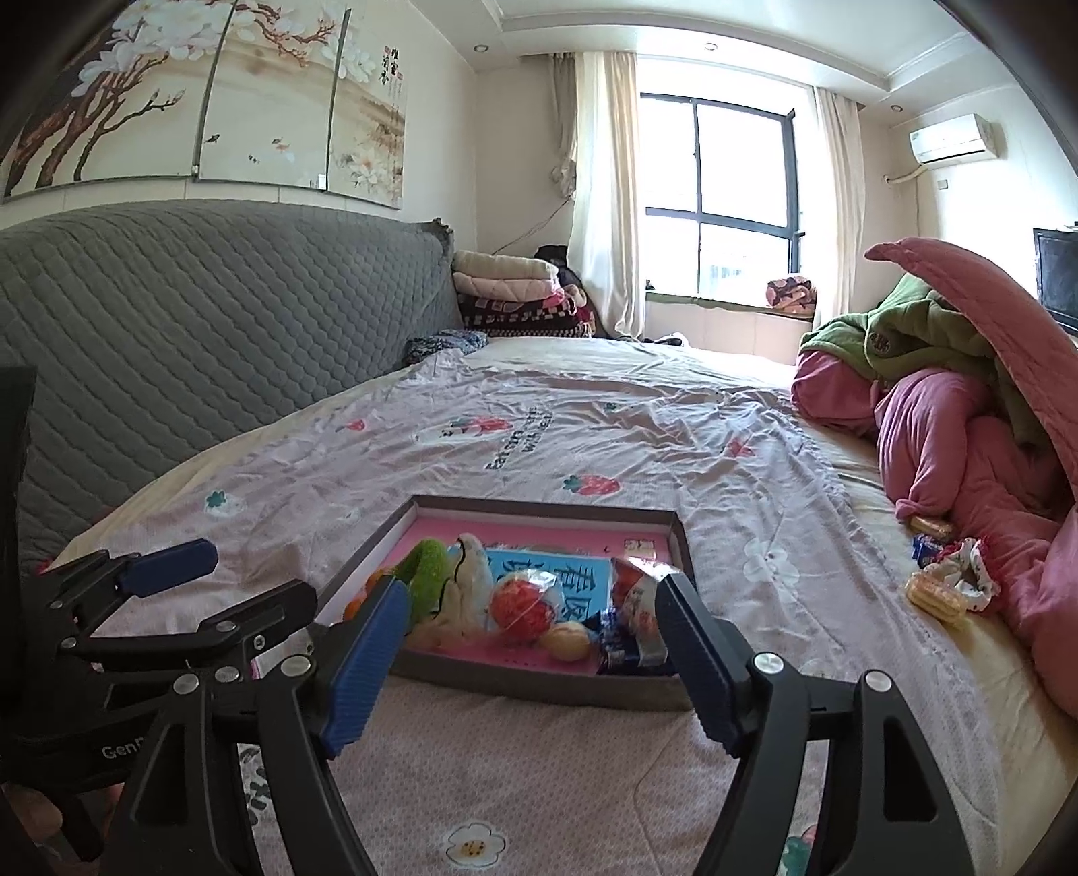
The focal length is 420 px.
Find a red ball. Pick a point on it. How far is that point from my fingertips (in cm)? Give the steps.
Where the fingertips would meet: pixel (538, 586), depth ≈ 12.9 cm
Red ball: pixel (522, 612), depth ≈ 27.4 cm
Ahead = object depth - fingertip depth = 27.4 - 12.9 = 14.5 cm
Right of the fingertips ≈ -1.0 cm
Down from the fingertips ≈ 6.0 cm
Distance = sqrt(ahead^2 + right^2 + down^2) = sqrt(14.5^2 + (-1.0)^2 + 6.0^2) = 15.7 cm
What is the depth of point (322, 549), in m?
0.401
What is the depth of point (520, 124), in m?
2.178
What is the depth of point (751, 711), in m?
0.062
